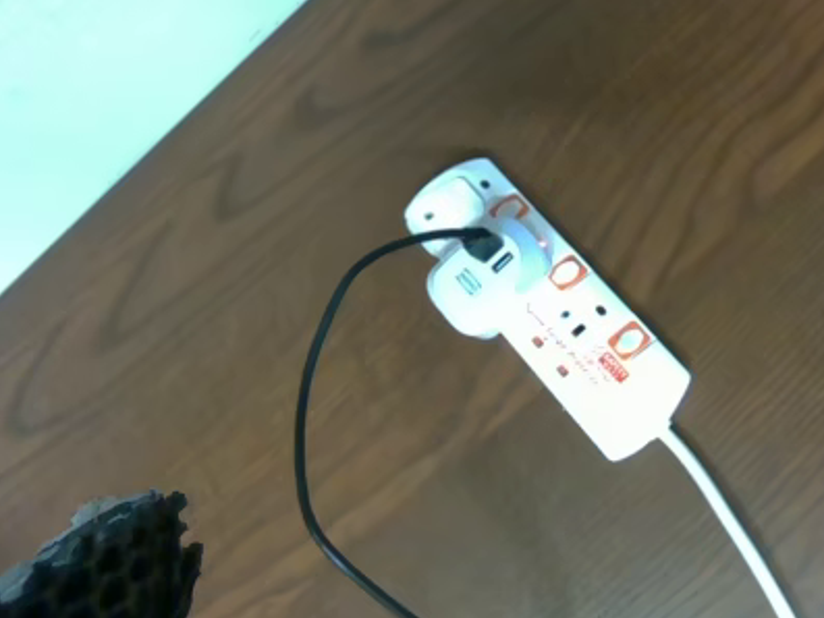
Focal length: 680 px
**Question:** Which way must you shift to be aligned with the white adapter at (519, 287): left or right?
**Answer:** I'd say right.

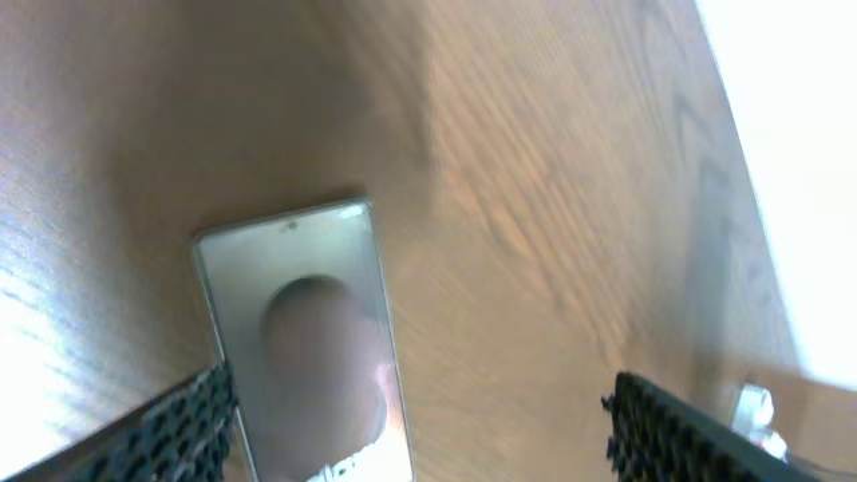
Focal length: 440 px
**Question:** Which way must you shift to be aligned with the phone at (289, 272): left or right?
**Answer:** I'd say left.

